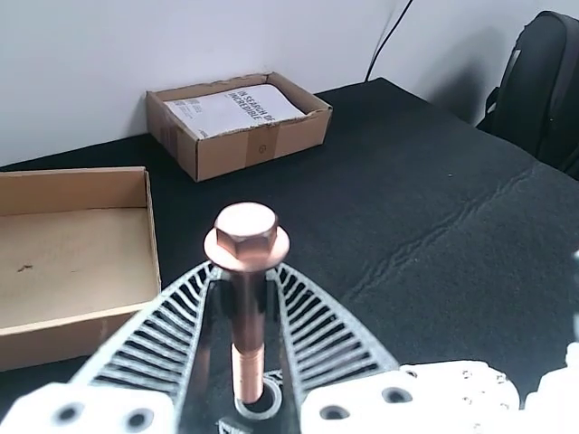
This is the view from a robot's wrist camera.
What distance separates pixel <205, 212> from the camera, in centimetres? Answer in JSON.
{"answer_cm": 52.5}
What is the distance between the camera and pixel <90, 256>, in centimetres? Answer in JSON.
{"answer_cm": 42.7}
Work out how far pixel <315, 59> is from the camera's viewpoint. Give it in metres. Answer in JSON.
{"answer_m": 0.750}
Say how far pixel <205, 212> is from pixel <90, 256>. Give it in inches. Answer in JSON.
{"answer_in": 5.8}
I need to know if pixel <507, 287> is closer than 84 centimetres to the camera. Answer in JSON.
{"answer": true}
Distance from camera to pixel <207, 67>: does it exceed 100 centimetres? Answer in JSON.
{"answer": false}
